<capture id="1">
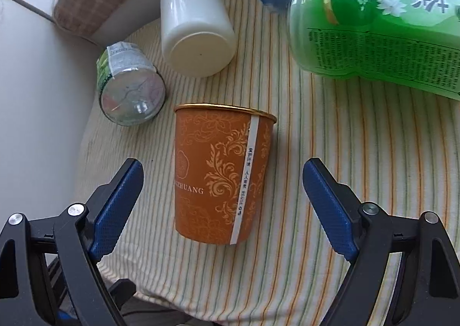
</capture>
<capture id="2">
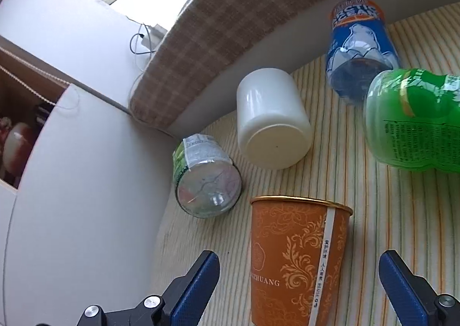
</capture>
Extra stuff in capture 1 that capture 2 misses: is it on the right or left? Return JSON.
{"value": "right"}

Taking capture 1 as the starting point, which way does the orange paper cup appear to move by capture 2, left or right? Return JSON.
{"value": "right"}

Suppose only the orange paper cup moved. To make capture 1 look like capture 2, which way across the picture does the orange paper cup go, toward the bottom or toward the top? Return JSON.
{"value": "toward the bottom"}

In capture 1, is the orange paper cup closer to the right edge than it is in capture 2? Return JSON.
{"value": "no"}

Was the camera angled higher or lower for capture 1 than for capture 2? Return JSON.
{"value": "lower"}

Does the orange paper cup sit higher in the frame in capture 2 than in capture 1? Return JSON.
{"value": "no"}

